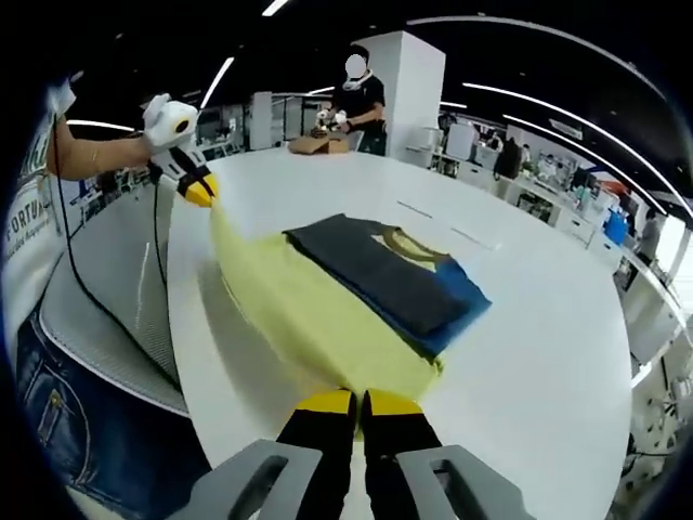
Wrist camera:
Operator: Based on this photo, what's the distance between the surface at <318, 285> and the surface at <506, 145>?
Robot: 231.0 centimetres.
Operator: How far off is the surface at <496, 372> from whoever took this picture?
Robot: 20.7 centimetres.
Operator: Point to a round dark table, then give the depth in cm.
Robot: I can't see the round dark table here.
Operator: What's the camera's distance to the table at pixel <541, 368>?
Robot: 20.4 centimetres.
